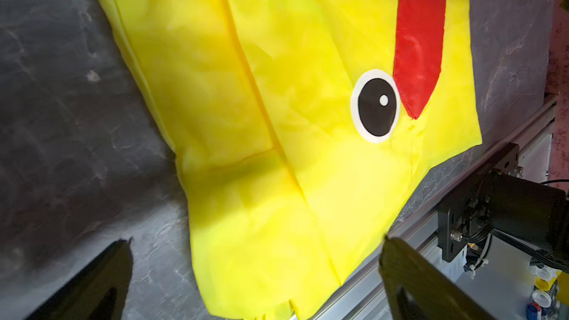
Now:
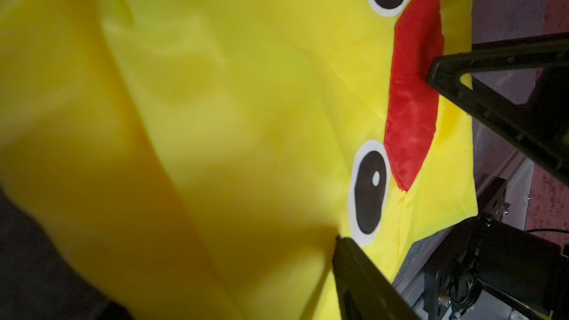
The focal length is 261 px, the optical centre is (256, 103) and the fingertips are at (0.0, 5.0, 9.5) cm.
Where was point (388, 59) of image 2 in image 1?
[394, 10]
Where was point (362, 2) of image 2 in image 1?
out of view
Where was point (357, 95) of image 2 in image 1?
[364, 34]
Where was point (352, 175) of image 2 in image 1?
[355, 87]
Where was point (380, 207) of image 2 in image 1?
[389, 124]
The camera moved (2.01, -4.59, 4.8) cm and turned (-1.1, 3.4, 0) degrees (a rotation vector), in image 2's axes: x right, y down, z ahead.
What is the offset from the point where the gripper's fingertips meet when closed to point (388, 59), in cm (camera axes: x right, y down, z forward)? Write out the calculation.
Match in image 1: (394, 10)
Lens distortion: small, but non-square pixels can throw off triangulation
Estimated depth ≈ 12.6 cm
Right of the camera = (x - centre x) * depth / focal length = (388 - 256) * 12.6 / 261 = 6.4 cm
Down from the camera = (y - centre y) * depth / focal length = (59 - 103) * 12.6 / 261 = -2.1 cm
Offset = (right, down, depth) - fingertips = (6.4, -2.1, 12.6) - (0.0, 5.0, 9.5) = (6.4, -7.1, 3.1) cm
If I closed now, would that point be between the fingertips? no
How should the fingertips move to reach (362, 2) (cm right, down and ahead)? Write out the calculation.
Match in image 1: out of view, so can't triangulate
Estimated depth ≈ 10.9 cm
Right of the camera ≈ 4.4 cm
Down from the camera ≈ -4.0 cm
Offset = (right, down, depth) - fingertips = (4.4, -4.0, 10.9) - (0.0, 5.0, 9.5) = (4.4, -9.0, 1.4) cm
If I closed now, would that point be between the fingertips? no
